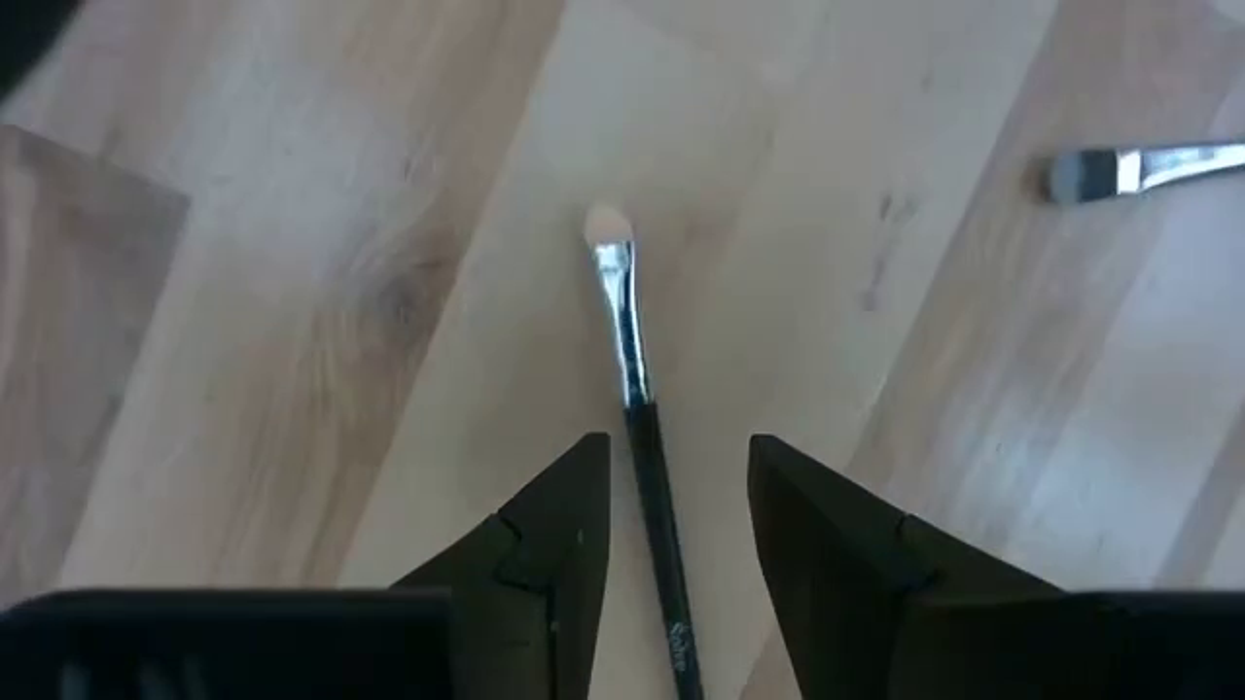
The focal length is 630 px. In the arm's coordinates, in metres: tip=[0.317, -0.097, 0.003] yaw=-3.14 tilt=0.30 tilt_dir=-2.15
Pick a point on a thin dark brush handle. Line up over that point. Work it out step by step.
Thin dark brush handle: pixel (642, 415)
Where the gripper would land: (666, 446)
Gap right in the image ≈ -0.004 m
Gap up in the image ≈ 0.007 m
Image right, in the arm's axes = (cos(yaw), sin(yaw)) = (cos(-3.14), sin(-3.14)) = (-1.000, -0.002)
Image up, in the arm's axes = (-sin(yaw), cos(yaw)) = (0.002, -1.000)
Move = gap right * image right + gap up * image up = -0.004 * (-1.000, -0.002) + 0.007 * (0.002, -1.000) = (0.004, -0.007) m
New position = tip + move = (0.317, -0.097) + (0.004, -0.007) = (0.321, -0.104) m
Distance to move = sqrt(0.004^2 + (-0.007)^2) = 0.008 m
Already lined up (within 0.02 m)? 0.008 < 0.02, so yes
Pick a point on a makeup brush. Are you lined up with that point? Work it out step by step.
Makeup brush: pixel (607, 230)
Where the gripper would land: (666, 446)
Gap right in the image ≈ -0.011 m
Gap up in the image ≈ 0.042 m
Image right, in the arm's axes = (cos(yaw), sin(yaw)) = (cos(-3.14), sin(-3.14)) = (-1.000, -0.002)
Image up, in the arm's axes = (-sin(yaw), cos(yaw)) = (0.002, -1.000)
Move = gap right * image right + gap up * image up = -0.011 * (-1.000, -0.002) + 0.042 * (0.002, -1.000) = (0.011, -0.042) m
New position = tip + move = (0.317, -0.097) + (0.011, -0.042) = (0.328, -0.139) m
Distance to move = sqrt(0.011^2 + (-0.042)^2) = 0.043 m
Lined up (within 0.02 m)? 0.043 >= 0.02, so no
